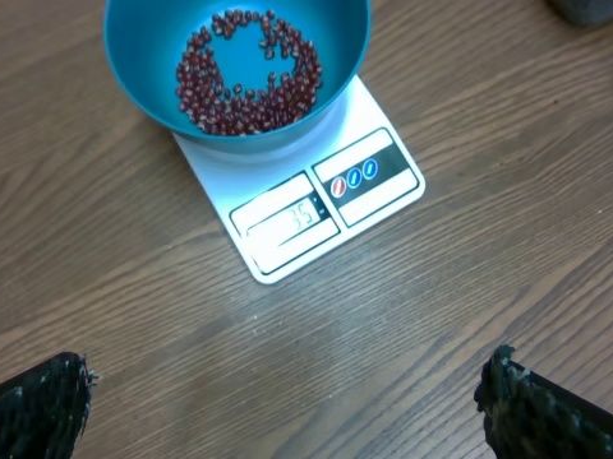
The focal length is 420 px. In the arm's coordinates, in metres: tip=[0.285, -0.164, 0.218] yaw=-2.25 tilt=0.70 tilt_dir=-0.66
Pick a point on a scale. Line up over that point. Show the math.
Scale: at (264, 260)
Spot straight below the gripper: (291, 347)
Error right in the picture ≈ -0.021 m
Error up in the picture ≈ 0.063 m
Picture right, in the arm's axes = (cos(yaw), sin(yaw)) = (cos(-2.25), sin(-2.25)) = (-0.628, -0.778)
Picture up, in the arm's axes = (-sin(yaw), cos(yaw)) = (0.778, -0.628)
Move = error right * picture right + error up * picture up = -0.021 * (-0.628, -0.778) + 0.063 * (0.778, -0.628) = (0.062, -0.023) m
Goal = tip + move = (0.285, -0.164) + (0.062, -0.023) = (0.347, -0.187) m
Distance to move = sqrt(0.062^2 + (-0.023)^2) = 0.066 m
Lined up before the move (within 0.02 m)? 0.066 >= 0.02, so no
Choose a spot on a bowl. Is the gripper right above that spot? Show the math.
Bowl: at (137, 40)
Spot straight below the gripper: (291, 347)
Error right in the picture ≈ -0.108 m
Error up in the picture ≈ 0.206 m
Picture right, in the arm's axes = (cos(yaw), sin(yaw)) = (cos(-2.25), sin(-2.25)) = (-0.628, -0.778)
Picture up, in the arm's axes = (-sin(yaw), cos(yaw)) = (0.778, -0.628)
Move = error right * picture right + error up * picture up = -0.108 * (-0.628, -0.778) + 0.206 * (0.778, -0.628) = (0.228, -0.045) m
Goal = tip + move = (0.285, -0.164) + (0.228, -0.045) = (0.513, -0.209) m
Distance to move = sqrt(0.228^2 + (-0.045)^2) = 0.232 m
Lined up (within 0.02 m)? 0.232 >= 0.02, so no
